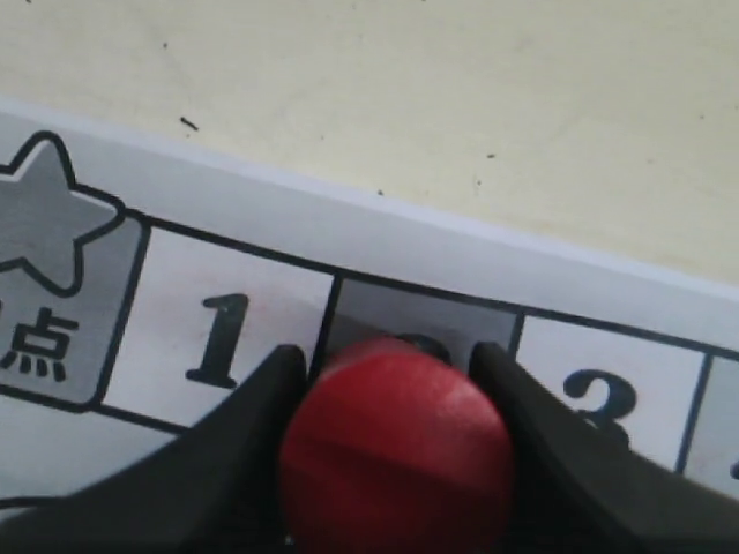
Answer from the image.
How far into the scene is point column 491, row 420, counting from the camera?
Around 8.4 centimeters.

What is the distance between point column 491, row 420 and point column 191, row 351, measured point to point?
Looks like 8.1 centimeters.

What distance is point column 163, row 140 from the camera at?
About 14.1 centimeters from the camera.

